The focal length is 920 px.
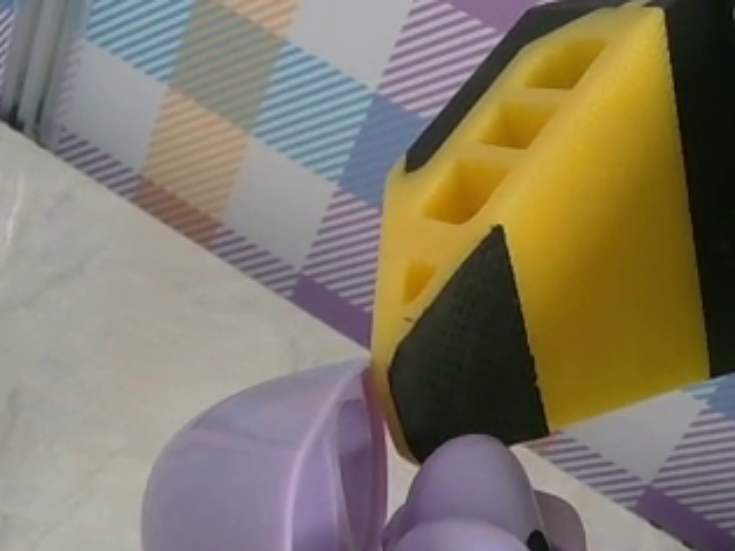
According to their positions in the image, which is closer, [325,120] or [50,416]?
[50,416]

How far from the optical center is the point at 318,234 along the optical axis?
0.808m

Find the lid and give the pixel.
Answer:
(255, 538)

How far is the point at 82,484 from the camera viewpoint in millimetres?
507

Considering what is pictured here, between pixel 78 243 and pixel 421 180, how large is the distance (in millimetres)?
624

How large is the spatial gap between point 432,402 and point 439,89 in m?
0.646

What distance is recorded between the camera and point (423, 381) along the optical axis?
99 millimetres

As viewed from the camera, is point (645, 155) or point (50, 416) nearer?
point (645, 155)

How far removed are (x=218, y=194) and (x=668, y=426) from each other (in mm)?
439

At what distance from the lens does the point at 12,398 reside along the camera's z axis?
0.543 meters

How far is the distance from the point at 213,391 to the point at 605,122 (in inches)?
20.80

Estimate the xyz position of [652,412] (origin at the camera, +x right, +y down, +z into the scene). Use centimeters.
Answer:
(23.2, 11.1, 72.3)

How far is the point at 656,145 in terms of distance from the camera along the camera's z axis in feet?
0.388

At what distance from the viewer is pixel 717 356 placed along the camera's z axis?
137mm

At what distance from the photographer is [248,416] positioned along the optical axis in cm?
7.3

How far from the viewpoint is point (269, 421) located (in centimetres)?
7.3

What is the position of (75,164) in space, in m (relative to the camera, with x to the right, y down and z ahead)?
(-0.268, -0.102, 0.894)

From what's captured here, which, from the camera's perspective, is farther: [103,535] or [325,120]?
[325,120]
